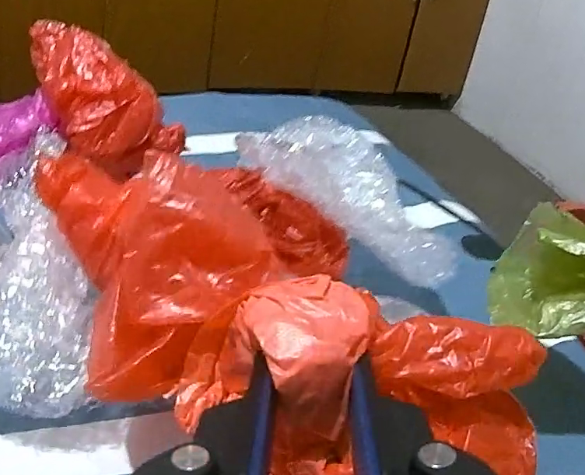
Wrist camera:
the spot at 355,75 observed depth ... 1.82 m.
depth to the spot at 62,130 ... 0.29 m.
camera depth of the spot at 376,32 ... 1.73 m.
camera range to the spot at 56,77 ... 0.28 m.
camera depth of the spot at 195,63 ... 1.58 m.
